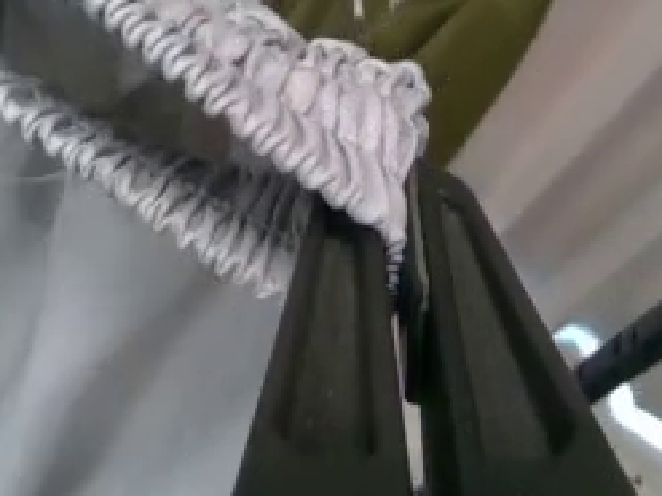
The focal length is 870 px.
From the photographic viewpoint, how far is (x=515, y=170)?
1439 mm

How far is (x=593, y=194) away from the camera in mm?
1368

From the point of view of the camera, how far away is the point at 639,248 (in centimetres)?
134.9

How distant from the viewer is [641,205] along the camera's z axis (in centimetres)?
132.5
